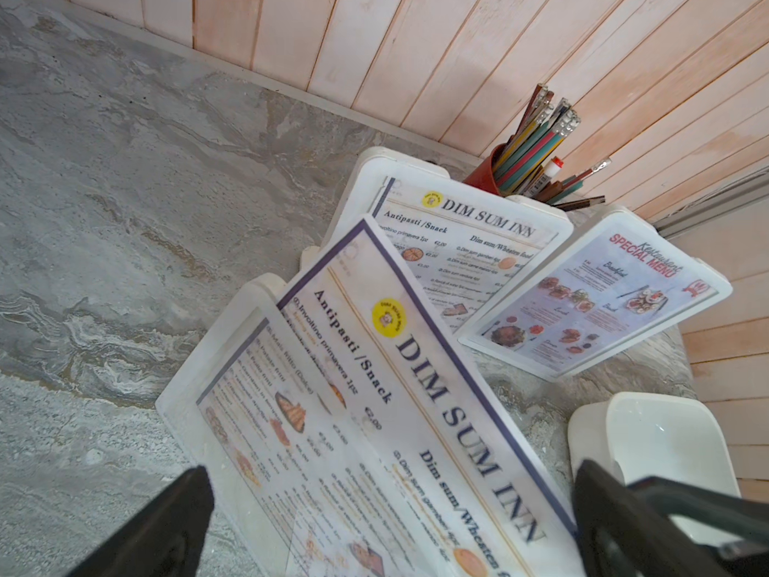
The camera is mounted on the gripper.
The straight-line distance between the gripper tips and the SPECIAL MENU @ (598, 296) is 340 millimetres.
Distance from the fingertips to the red pencil cup @ (494, 165): 372 millimetres.
